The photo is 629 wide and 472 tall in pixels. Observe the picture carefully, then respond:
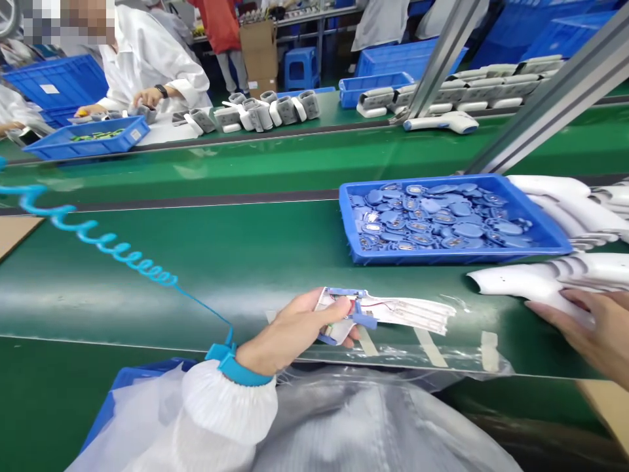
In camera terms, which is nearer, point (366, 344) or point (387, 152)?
point (366, 344)

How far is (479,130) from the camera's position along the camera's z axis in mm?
570

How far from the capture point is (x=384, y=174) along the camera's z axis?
2.784 feet

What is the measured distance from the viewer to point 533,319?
1.092 ft

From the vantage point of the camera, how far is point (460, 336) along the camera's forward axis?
0.31 meters

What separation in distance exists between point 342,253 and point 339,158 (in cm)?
65.6

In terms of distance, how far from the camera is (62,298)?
298 mm

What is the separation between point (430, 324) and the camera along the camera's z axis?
0.863 ft

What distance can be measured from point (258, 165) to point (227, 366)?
4.111ft

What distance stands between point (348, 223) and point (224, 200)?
1.079 feet

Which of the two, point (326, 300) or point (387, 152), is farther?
point (387, 152)

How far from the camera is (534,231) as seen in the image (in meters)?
0.34

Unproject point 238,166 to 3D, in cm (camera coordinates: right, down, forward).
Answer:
(-47.7, -58.7, 120.6)

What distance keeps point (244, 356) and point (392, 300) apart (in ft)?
0.61

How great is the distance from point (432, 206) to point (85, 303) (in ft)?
2.11

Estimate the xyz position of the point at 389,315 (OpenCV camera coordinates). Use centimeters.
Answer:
(8.3, 12.3, 26.6)

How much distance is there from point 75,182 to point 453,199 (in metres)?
2.07

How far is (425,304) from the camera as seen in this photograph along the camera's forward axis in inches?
10.57

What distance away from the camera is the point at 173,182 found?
1.33 m

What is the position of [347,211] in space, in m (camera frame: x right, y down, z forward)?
(0.047, -0.051, 0.338)
